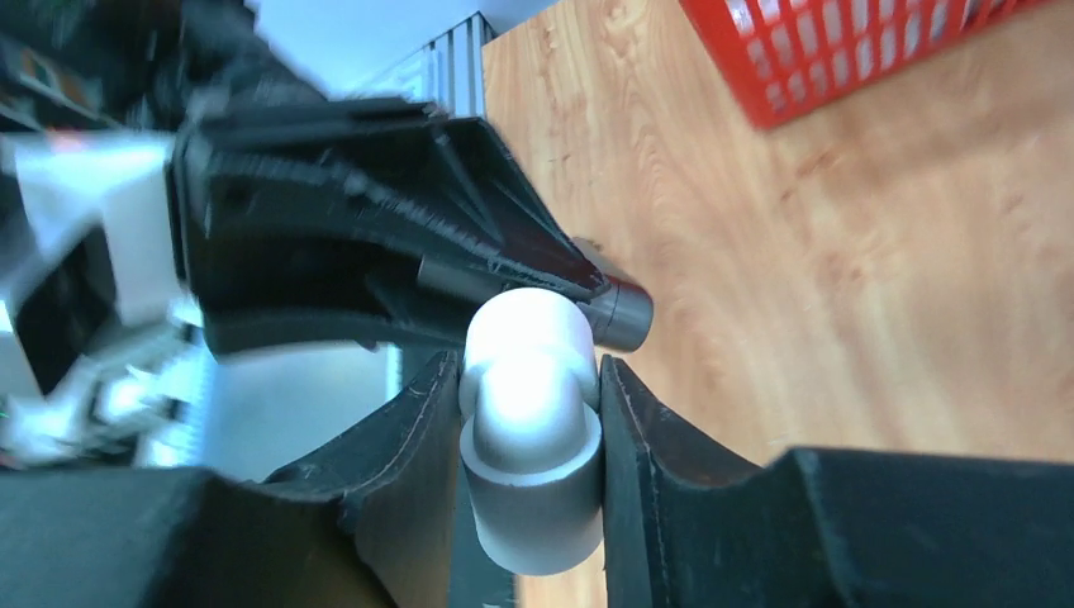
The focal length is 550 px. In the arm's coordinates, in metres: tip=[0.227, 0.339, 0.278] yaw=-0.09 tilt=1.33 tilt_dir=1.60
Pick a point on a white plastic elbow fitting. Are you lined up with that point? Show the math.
White plastic elbow fitting: at (527, 389)
Going straight down, the gripper lands at: (509, 366)
Error right in the picture ≈ 0.015 m
Error up in the picture ≈ -0.014 m
Picture right, in the arm's axes = (cos(yaw), sin(yaw)) = (cos(-0.09), sin(-0.09)) = (0.996, -0.090)
Picture up, in the arm's axes = (-sin(yaw), cos(yaw)) = (0.090, 0.996)
Move = error right × picture right + error up × picture up = 0.015 × (0.996, -0.090) + (-0.014) × (0.090, 0.996) = (0.014, -0.015) m
New position = tip + move = (0.227, 0.339) + (0.014, -0.015) = (0.241, 0.324) m
Distance to move = √(0.014² + (-0.015)²) = 0.021 m
Lined up (within 0.02 m)? 0.021 ≥ 0.02, so no
